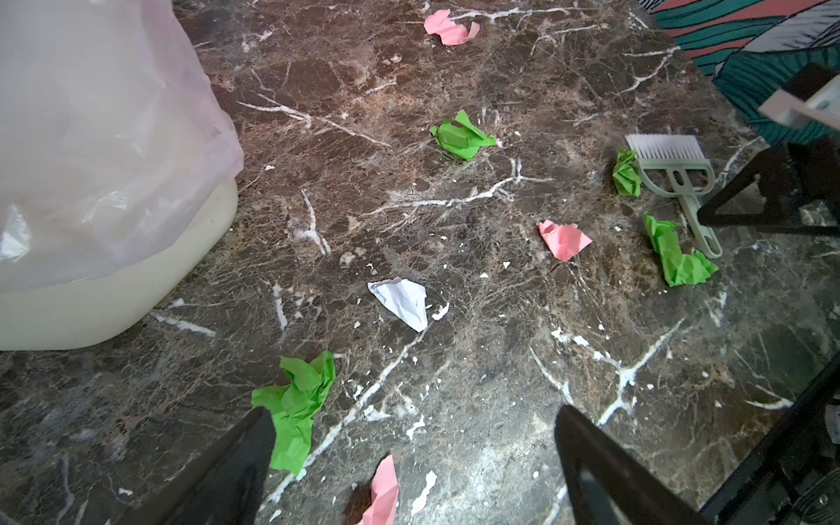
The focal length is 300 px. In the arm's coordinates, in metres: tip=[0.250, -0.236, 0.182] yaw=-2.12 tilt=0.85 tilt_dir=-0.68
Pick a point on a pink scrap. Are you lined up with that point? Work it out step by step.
Pink scrap: pixel (384, 493)
Spot straight below the gripper: (378, 396)
Offset right in the image ≈ 0.006 m
Offset up in the image ≈ -0.063 m
Image right, in the arm's axes = (cos(yaw), sin(yaw)) = (cos(-2.12), sin(-2.12)) = (-0.522, -0.853)
Image up, in the arm's axes = (-sin(yaw), cos(yaw)) = (0.853, -0.522)
Move = offset right × image right + offset up × image up = 0.006 × (-0.522, -0.853) + (-0.063) × (0.853, -0.522) = (-0.057, 0.028) m
New position = tip + move = (0.250, -0.236) + (-0.057, 0.028) = (0.193, -0.208) m
Distance to move = √((-0.057)² + 0.028²) = 0.064 m
Lined up (within 0.02 m)? 0.064 ≥ 0.02, so no
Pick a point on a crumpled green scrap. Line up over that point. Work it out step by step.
Crumpled green scrap: pixel (295, 405)
Spot straight below the gripper: (378, 396)
Offset right in the image ≈ -0.063 m
Offset up in the image ≈ -0.003 m
Image right, in the arm's axes = (cos(yaw), sin(yaw)) = (cos(-2.12), sin(-2.12)) = (-0.522, -0.853)
Image up, in the arm's axes = (-sin(yaw), cos(yaw)) = (0.853, -0.522)
Move = offset right × image right + offset up × image up = -0.063 × (-0.522, -0.853) + (-0.003) × (0.853, -0.522) = (0.030, 0.055) m
New position = tip + move = (0.250, -0.236) + (0.030, 0.055) = (0.280, -0.181) m
Distance to move = √(0.030² + 0.055²) = 0.063 m
Lined up to begin with (within 0.02 m)? 0.063 ≥ 0.02, so no
